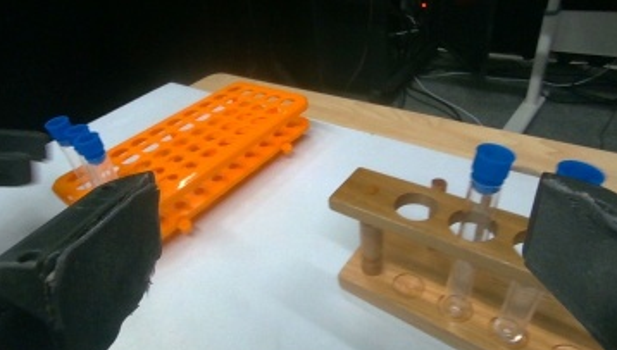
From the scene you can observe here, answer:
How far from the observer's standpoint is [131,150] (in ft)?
1.214

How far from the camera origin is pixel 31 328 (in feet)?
0.185

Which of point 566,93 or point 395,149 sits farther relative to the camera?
point 566,93

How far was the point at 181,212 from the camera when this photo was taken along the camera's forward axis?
12.87 inches

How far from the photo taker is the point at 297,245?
0.305m

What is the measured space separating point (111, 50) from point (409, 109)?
123.2 centimetres

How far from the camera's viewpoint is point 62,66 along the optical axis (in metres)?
1.015

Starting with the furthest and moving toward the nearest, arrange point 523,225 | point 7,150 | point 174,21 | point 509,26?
point 509,26 > point 174,21 > point 7,150 > point 523,225

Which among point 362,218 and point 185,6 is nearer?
point 362,218

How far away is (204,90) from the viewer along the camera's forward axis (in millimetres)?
597

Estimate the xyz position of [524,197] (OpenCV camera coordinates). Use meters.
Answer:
(0.180, 0.019, 0.315)

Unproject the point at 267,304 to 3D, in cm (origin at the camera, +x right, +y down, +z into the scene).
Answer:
(-2.9, 9.1, 26.5)

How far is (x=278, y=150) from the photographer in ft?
1.299

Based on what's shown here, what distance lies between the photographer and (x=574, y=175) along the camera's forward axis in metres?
0.147

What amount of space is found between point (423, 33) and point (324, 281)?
1909 millimetres

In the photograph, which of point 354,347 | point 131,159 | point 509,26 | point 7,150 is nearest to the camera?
point 354,347

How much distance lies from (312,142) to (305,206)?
0.353ft

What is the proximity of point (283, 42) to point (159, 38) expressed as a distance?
52.7 cm

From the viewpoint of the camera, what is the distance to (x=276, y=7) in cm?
152.7

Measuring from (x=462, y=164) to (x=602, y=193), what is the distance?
0.305 meters

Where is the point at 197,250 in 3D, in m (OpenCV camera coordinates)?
(-0.094, 0.064, 0.316)

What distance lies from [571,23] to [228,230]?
1560 millimetres

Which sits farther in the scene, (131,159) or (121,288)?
(131,159)
